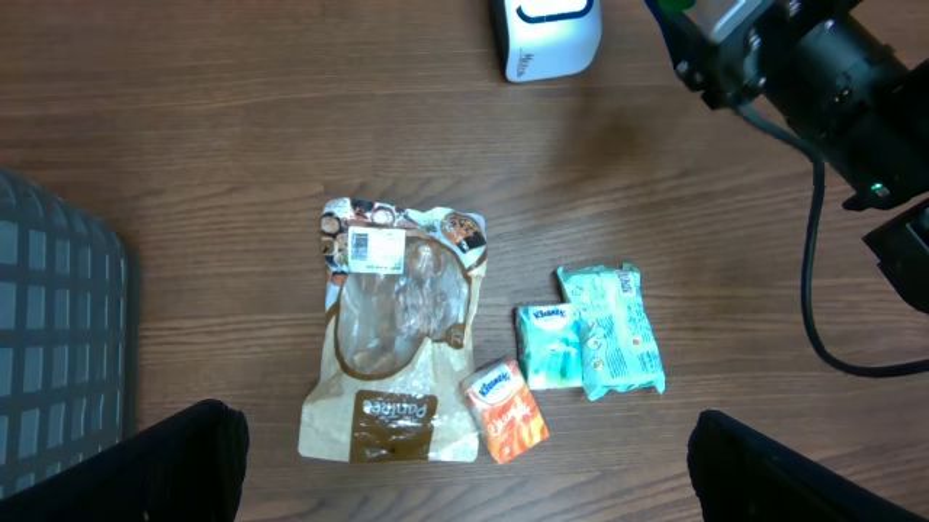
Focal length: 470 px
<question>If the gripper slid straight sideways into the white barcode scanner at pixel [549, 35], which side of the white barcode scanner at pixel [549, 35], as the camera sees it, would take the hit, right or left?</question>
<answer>Left.</answer>
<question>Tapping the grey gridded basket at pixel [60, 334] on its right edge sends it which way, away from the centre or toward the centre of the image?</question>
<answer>Away from the centre.</answer>
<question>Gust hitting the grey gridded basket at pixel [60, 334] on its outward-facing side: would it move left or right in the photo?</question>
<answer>Right.</answer>
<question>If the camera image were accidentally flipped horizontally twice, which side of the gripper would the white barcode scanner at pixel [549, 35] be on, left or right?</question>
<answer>Right.</answer>
